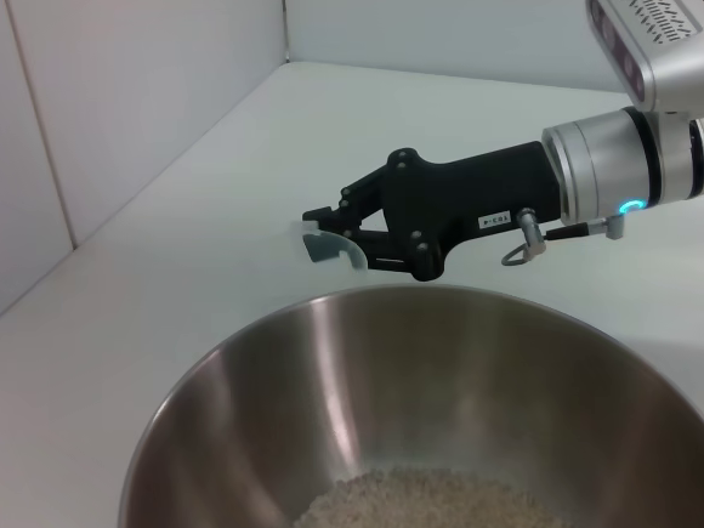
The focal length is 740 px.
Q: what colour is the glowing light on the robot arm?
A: bright cyan blue
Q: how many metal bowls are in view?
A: There is one metal bowl.
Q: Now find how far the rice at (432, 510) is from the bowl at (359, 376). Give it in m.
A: The segment joining the bowl at (359, 376) and the rice at (432, 510) has a length of 0.071 m.
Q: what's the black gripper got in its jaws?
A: a pale, translucent curved piece
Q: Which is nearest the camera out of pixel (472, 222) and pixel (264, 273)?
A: In this photo, of pixel (472, 222) and pixel (264, 273), the one closer to the camera is pixel (472, 222).
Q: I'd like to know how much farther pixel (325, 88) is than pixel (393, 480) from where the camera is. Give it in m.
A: The range offset of pixel (325, 88) beyond pixel (393, 480) is 0.411 m.
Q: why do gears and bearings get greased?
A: Grease cuts friction and wear between the moving parts.
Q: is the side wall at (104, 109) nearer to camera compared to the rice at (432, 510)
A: no
